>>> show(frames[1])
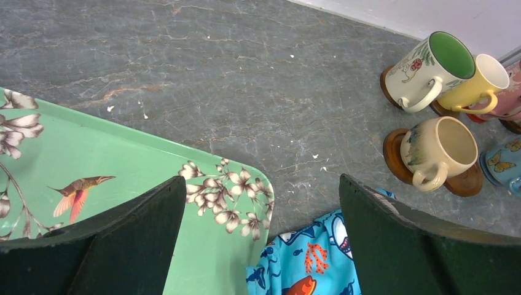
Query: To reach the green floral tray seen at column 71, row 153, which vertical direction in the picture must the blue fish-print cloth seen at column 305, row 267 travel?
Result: up
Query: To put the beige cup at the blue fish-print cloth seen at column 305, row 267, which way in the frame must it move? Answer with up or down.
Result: down
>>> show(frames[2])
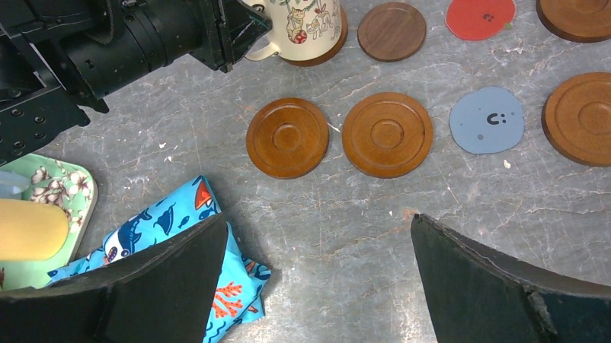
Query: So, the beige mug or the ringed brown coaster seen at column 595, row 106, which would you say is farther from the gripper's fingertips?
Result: the ringed brown coaster
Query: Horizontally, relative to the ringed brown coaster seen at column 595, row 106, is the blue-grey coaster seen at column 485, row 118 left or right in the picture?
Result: left
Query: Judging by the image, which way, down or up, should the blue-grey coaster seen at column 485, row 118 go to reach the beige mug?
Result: up
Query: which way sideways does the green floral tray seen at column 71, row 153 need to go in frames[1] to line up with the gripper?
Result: right
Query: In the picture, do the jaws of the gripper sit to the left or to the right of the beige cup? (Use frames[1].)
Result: left
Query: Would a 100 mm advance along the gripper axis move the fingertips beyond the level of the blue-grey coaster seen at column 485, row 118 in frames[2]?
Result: no
